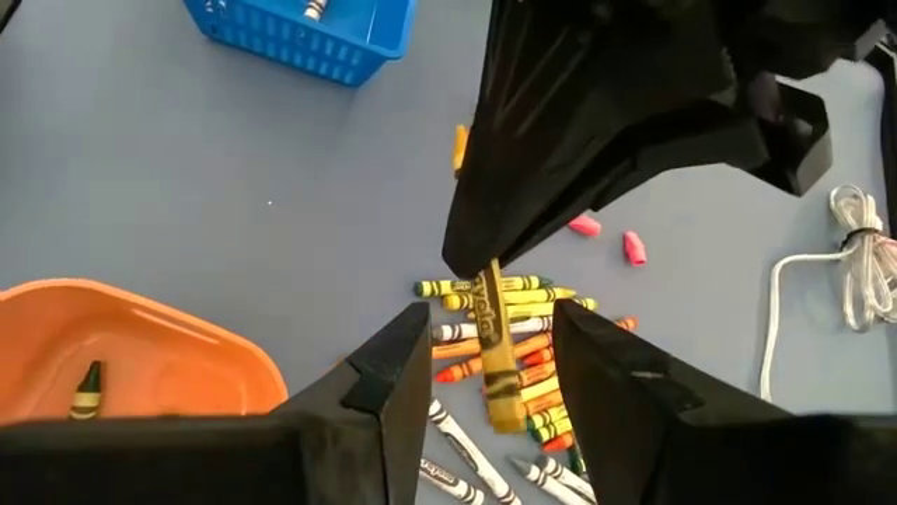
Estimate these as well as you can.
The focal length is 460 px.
> Should the camera swing right or left to bring the yellow-green crayon at [88, 393] toward the centre of the view?
left
> To centre the yellow-green crayon at [88, 393], which direction would be counterproductive to pan, right or left?
right
> If you had to point to where the orange plastic tray at [185, 369] is, would you point left or right of centre?
left
